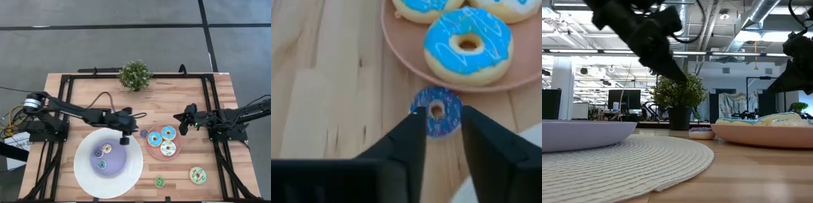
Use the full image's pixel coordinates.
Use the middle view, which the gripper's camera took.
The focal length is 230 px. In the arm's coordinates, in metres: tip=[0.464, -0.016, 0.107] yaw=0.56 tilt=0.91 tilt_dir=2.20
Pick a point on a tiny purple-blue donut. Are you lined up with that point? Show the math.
Tiny purple-blue donut: pixel (440, 107)
Going straight down, the gripper lands at: (449, 163)
Gap right in the picture ~ -0.005 m
Gap up in the picture ~ 0.043 m
Picture right, in the arm's axes = (cos(yaw), sin(yaw)) = (cos(0.56), sin(0.56)) = (0.847, 0.531)
Picture up, in the arm's axes = (-sin(yaw), cos(yaw)) = (-0.531, 0.847)
Move = gap right * picture right + gap up * picture up = -0.005 * (0.847, 0.531) + 0.043 * (-0.531, 0.847) = (-0.027, 0.034) m
New position = tip + move = (0.464, -0.016) + (-0.027, 0.034) = (0.437, 0.018) m
Length of the move = sqrt((-0.027)**2 + 0.034**2) = 0.043 m
Lined up (within 0.02 m)? 0.043 >= 0.02, so no
